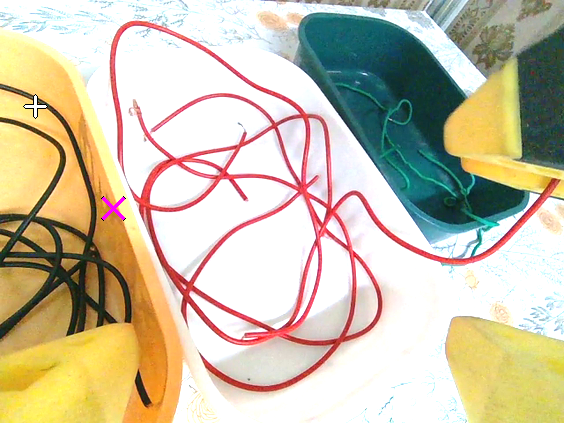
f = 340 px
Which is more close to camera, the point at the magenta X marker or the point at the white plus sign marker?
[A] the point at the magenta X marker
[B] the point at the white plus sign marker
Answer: [A] the point at the magenta X marker
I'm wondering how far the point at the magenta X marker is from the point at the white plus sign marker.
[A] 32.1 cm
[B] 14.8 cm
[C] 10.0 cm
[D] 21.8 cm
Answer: [C] 10.0 cm
